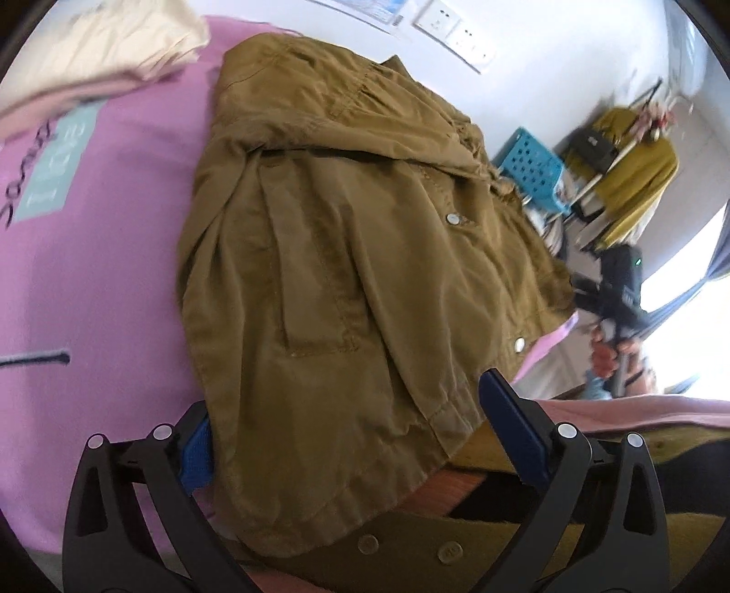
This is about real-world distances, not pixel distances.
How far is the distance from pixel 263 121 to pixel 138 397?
18.6cm

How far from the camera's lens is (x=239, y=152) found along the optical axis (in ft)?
0.497

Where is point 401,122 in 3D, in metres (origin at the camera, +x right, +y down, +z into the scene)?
(0.037, -0.181, 0.242)

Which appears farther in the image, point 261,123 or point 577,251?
point 577,251

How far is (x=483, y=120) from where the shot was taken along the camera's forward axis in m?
0.651

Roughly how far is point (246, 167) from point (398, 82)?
0.255 m

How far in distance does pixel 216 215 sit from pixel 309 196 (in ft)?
0.191

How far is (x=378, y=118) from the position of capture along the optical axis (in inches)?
9.25

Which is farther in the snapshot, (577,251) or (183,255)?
(577,251)

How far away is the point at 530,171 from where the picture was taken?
2.429 ft

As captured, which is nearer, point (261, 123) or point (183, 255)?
point (183, 255)

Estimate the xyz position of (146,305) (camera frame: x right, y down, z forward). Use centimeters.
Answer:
(-11.1, 0.3, 11.1)

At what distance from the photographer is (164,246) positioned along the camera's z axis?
0.423ft

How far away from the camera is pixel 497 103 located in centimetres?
59.6

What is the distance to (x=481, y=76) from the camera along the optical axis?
495 millimetres

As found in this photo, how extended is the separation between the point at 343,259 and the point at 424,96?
0.295 m

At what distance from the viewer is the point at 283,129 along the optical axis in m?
0.162

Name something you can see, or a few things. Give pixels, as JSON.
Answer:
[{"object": "olive-brown jacket", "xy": [347, 283]}, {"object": "pink blanket", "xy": [101, 256]}, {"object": "cream garment", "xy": [118, 40]}, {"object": "yellow garment", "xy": [634, 178]}]
